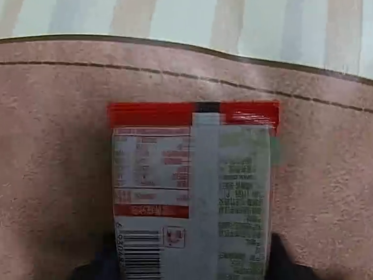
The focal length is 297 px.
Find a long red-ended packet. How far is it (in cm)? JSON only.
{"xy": [195, 222], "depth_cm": 8.8}
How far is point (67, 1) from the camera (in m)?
0.117
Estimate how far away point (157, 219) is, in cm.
8.8
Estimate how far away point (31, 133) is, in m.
0.119
